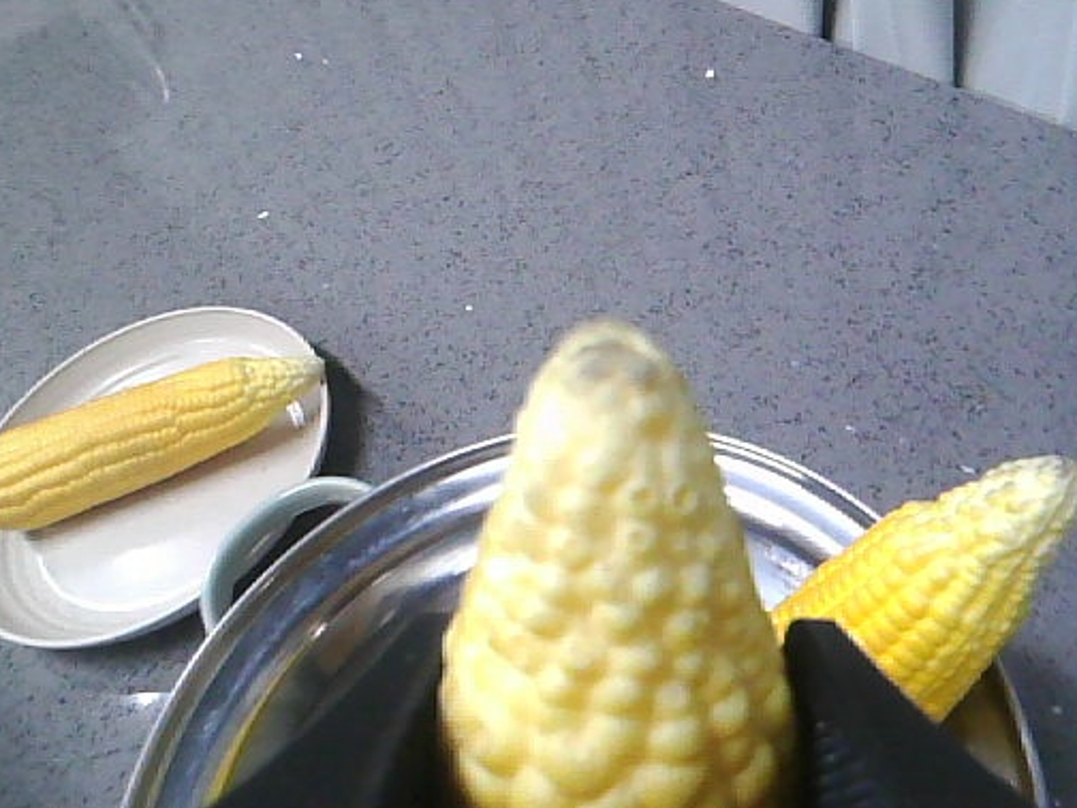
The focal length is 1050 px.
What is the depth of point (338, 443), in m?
0.536
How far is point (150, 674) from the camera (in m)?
0.478
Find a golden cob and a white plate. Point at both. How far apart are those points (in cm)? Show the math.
Golden cob: pixel (88, 454), depth ≈ 49.4 cm
White plate: pixel (95, 580), depth ≈ 50.9 cm
Offset across the image ≈ 6.1 cm
Depth offset = 50.9 − 49.4 = 1.5 cm
Total distance = √(offset across the image² + depth offset²) = √(6.1² + 1.5²) = 6.3 cm
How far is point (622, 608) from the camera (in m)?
0.090
